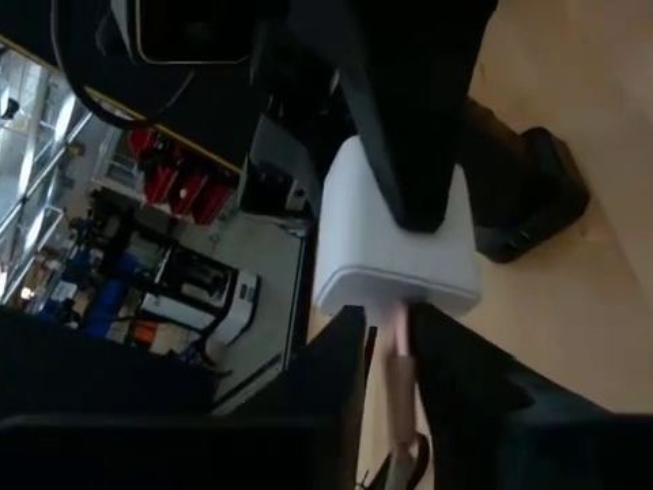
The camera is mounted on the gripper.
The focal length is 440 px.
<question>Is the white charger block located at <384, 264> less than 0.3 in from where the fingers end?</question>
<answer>No</answer>
